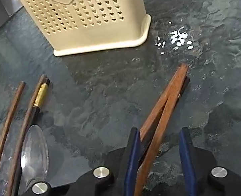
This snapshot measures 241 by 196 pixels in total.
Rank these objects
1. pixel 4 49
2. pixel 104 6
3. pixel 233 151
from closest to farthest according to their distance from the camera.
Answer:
pixel 233 151 < pixel 104 6 < pixel 4 49

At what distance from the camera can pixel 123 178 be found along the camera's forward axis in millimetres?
81

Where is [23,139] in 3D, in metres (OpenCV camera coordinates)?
(-0.105, 0.045, 0.199)

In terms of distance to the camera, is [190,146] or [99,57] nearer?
[190,146]

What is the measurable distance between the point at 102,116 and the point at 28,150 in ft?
0.252

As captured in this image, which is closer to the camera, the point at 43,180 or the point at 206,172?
the point at 206,172

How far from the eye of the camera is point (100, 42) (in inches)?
9.38

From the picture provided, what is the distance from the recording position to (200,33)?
0.687 ft

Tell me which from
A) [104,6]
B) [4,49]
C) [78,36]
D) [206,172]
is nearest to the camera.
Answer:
[206,172]

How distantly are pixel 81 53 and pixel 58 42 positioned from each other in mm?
35

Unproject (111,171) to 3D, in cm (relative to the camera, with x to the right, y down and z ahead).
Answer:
(-0.5, 3.1, 8.3)

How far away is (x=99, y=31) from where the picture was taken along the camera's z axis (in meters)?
0.224

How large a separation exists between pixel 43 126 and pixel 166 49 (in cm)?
15.6

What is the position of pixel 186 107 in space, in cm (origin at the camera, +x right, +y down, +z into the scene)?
(5.5, 0.8, 16.4)

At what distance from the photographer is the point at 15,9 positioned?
885 millimetres

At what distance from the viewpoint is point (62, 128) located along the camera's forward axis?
197mm

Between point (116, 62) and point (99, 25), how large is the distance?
45mm

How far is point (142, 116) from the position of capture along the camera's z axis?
0.174m

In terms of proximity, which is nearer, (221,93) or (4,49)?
(221,93)

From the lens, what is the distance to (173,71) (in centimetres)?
19.1

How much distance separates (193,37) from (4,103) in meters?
0.262

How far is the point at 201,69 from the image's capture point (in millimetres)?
181

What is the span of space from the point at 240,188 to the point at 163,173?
3.22 inches
